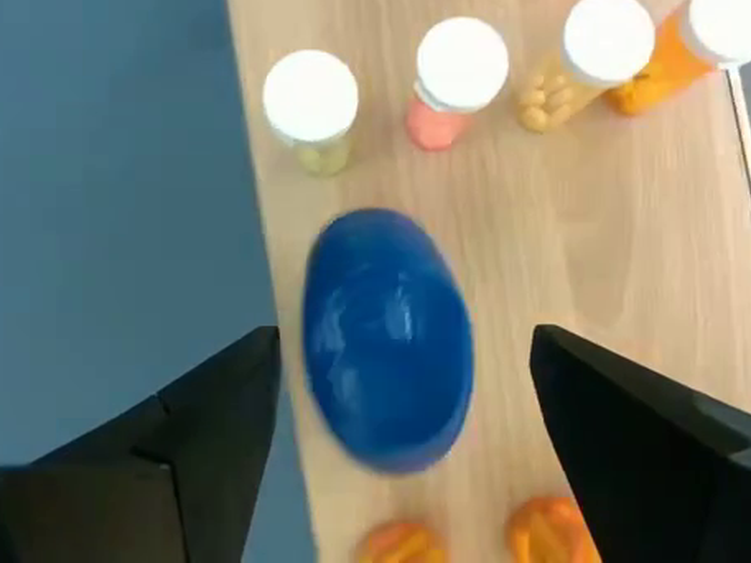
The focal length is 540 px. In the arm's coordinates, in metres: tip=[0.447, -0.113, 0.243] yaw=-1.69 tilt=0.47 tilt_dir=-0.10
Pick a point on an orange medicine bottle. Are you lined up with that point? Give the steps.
Orange medicine bottle: pixel (722, 27)
Where the gripper would land: (418, 355)
Gap right in the image ≈ 0.092 m
Gap up in the image ≈ 0.093 m
Image right, in the arm's axes = (cos(yaw), sin(yaw)) = (cos(-1.69), sin(-1.69)) = (-0.119, -0.993)
Image up, in the arm's axes = (-sin(yaw), cos(yaw)) = (0.993, -0.119)
Move = gap right × image right + gap up × image up = 0.092 × (-0.119, -0.993) + 0.093 × (0.993, -0.119) = (0.081, -0.102) m
Target = tip + move = (0.447, -0.113) + (0.081, -0.102) = (0.528, -0.215) m
Distance to move = √(0.081² + (-0.102)²) = 0.130 m
Lined up (within 0.02 m)? 0.130 ≥ 0.02, so no
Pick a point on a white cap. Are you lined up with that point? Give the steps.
White cap: pixel (312, 84)
Where the gripper would land: (418, 355)
Gap right in the image ≈ -0.027 m
Gap up in the image ≈ 0.073 m
Image right, in the arm's axes = (cos(yaw), sin(yaw)) = (cos(-1.69), sin(-1.69)) = (-0.119, -0.993)
Image up, in the arm's axes = (-sin(yaw), cos(yaw)) = (0.993, -0.119)
Move = gap right × image right + gap up × image up = -0.027 × (-0.119, -0.993) + 0.073 × (0.993, -0.119) = (0.076, 0.018) m
Target = tip + move = (0.447, -0.113) + (0.076, 0.018) = (0.523, -0.095) m
Distance to move = √(0.076² + 0.018²) = 0.078 m
Lined up (within 0.02 m)? 0.078 ≥ 0.02, so no
